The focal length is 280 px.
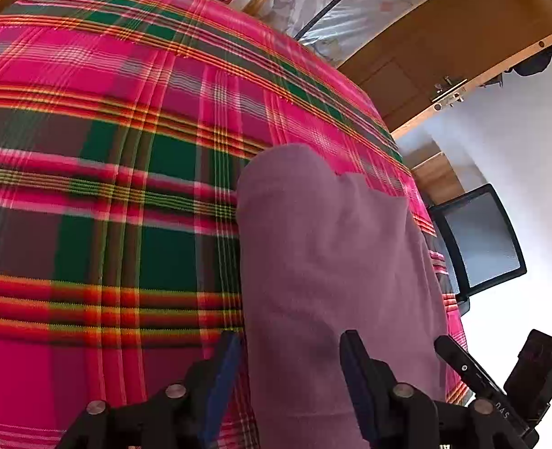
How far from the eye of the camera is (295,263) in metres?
0.133

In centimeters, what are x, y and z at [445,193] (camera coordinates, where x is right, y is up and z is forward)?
(82.3, 17.9, 117.5)

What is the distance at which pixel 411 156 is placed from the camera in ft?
4.528

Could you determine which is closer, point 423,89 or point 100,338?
point 100,338

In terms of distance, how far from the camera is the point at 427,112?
0.881 meters

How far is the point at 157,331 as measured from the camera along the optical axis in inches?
4.86

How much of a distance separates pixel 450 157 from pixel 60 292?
1525mm

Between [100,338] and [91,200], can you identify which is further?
[91,200]

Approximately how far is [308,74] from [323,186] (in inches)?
15.20

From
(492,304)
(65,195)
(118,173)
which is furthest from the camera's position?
(492,304)

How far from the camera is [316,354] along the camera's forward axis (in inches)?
4.52

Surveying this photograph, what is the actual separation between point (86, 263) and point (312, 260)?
11.7 centimetres

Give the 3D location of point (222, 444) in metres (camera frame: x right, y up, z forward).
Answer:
(-0.030, -0.112, 0.109)

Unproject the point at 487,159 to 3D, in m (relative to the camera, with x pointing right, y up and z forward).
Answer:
(1.000, 0.357, 1.025)

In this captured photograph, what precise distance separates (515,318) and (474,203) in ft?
1.781

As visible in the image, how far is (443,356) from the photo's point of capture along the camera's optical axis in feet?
0.651

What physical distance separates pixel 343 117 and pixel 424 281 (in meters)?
0.311

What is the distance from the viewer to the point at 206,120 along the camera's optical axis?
221mm

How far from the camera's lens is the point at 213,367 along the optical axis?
8.6 centimetres

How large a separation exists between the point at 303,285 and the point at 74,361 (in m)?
0.118

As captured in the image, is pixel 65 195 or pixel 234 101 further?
pixel 234 101

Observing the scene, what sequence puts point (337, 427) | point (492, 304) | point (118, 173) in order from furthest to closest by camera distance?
point (492, 304) > point (118, 173) > point (337, 427)

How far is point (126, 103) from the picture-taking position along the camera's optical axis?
0.177 m
